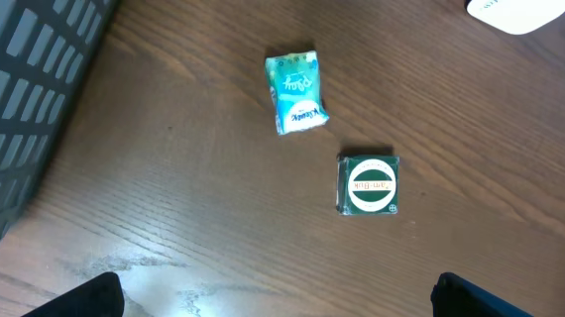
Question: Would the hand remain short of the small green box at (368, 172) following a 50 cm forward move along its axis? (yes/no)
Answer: No.

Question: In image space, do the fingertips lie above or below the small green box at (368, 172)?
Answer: Below.

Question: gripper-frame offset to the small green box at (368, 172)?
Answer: 10.0 cm to the right, 7.3 cm down, 24.0 cm forward.

